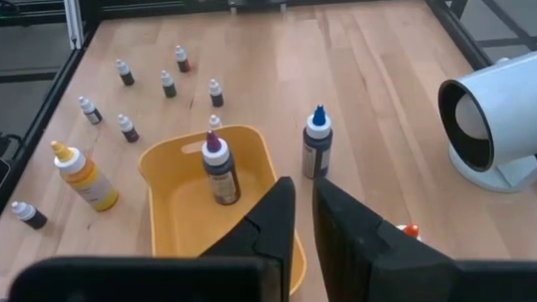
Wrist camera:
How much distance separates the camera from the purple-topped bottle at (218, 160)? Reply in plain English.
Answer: Its depth is about 34.3cm.
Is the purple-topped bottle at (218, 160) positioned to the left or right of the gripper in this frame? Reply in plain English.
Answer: Left.
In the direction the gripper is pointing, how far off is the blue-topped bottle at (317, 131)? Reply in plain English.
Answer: It's 24.8cm.
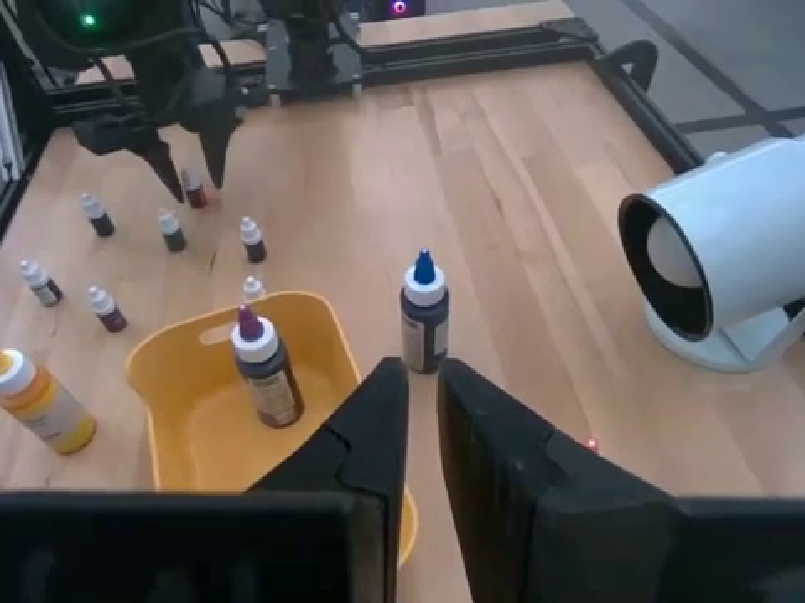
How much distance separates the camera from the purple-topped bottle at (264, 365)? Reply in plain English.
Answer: Its depth is about 35.1cm.
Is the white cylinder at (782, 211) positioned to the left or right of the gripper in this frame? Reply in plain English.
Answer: Right.
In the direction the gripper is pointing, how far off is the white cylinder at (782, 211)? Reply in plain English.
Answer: It's 21.7cm.
